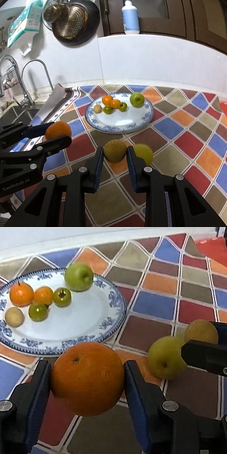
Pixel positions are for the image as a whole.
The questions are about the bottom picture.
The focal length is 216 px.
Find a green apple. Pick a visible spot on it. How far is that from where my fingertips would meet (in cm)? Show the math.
Where the fingertips would meet: at (86, 366), depth ~ 13.1 cm
Green apple: at (78, 276), depth ~ 35.2 cm
Forward = object depth - fingertip depth = 35.2 - 13.1 = 22.1 cm
Right of the fingertips ~ -1.4 cm
Down from the fingertips ~ -9.0 cm
Distance = sqrt(forward**2 + right**2 + down**2) = sqrt(22.1**2 + (-1.4)**2 + (-9.0)**2) = 23.9 cm
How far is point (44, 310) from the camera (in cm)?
30.8
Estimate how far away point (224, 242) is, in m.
0.597
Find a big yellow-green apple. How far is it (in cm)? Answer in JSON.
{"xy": [165, 357], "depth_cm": 21.5}
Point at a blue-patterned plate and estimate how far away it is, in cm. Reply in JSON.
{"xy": [89, 332], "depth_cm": 28.9}
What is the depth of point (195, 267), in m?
0.474
